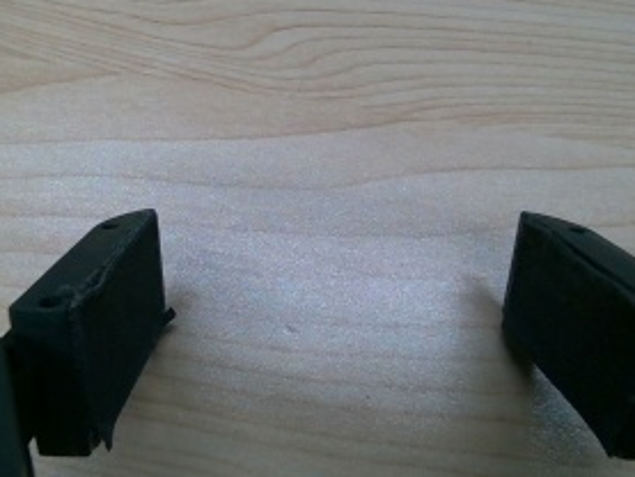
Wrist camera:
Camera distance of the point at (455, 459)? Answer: ~0.093 m
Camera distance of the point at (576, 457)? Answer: ~0.095 m
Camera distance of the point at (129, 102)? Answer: ~0.128 m
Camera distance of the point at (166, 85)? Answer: ~0.131 m
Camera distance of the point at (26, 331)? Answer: ~0.061 m
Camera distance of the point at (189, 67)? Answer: ~0.134 m
